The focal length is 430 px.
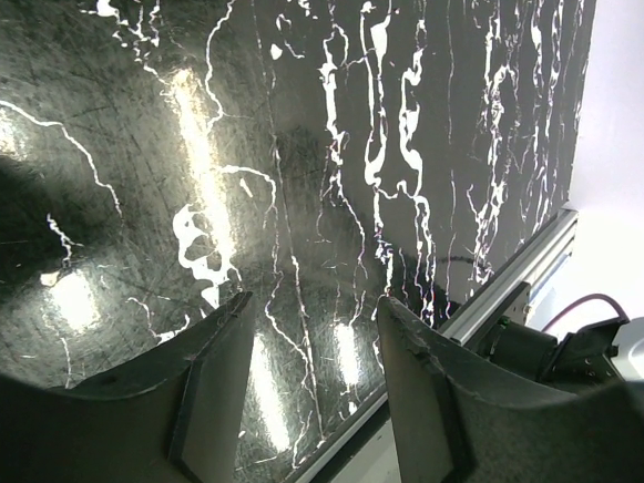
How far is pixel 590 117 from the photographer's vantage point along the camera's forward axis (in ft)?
1.99

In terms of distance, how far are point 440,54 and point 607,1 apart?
0.40m

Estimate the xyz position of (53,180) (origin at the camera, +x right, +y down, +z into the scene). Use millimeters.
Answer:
(-92, -21, 148)

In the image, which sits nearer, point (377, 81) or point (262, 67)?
point (262, 67)

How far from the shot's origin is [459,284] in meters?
0.41

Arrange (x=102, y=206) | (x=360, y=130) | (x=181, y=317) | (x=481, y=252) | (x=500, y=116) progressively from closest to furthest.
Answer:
(x=102, y=206), (x=181, y=317), (x=360, y=130), (x=500, y=116), (x=481, y=252)

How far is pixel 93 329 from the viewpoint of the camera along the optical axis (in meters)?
0.17

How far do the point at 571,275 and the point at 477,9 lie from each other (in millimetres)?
563

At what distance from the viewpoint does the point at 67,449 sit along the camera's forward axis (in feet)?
0.15

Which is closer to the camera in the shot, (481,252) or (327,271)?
(327,271)

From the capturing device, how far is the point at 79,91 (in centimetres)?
14.8

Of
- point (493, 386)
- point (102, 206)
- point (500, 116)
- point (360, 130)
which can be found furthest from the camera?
point (500, 116)

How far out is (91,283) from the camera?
0.17 metres

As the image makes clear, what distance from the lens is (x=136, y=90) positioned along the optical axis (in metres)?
0.16

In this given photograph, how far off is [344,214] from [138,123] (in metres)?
0.13

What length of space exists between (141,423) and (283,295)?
0.605 feet

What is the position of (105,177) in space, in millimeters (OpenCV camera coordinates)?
(-80, -24, 160)

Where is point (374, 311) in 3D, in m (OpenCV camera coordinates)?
(0.038, 0.052, 0.316)

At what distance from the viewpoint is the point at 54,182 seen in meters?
0.15

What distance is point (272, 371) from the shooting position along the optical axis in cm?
25.1

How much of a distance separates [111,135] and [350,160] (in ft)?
0.45

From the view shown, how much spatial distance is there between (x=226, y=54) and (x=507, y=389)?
0.17 meters

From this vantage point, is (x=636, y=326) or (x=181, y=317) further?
(x=636, y=326)
